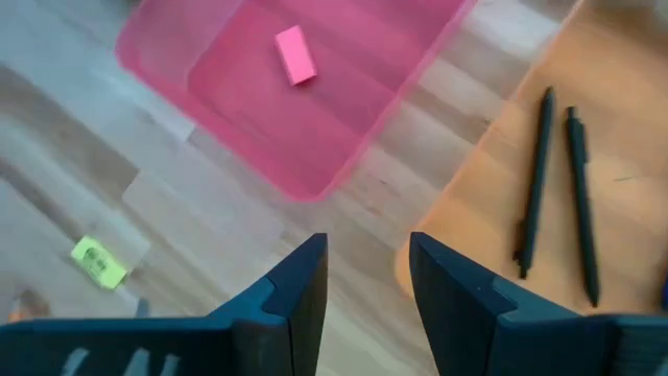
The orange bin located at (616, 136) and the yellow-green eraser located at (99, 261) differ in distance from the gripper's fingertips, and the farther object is the yellow-green eraser.
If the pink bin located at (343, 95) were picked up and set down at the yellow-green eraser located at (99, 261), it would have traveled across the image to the left.
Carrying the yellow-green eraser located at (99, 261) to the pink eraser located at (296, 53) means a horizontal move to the right in the frame.
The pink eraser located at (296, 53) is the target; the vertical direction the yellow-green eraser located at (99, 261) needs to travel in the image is up.
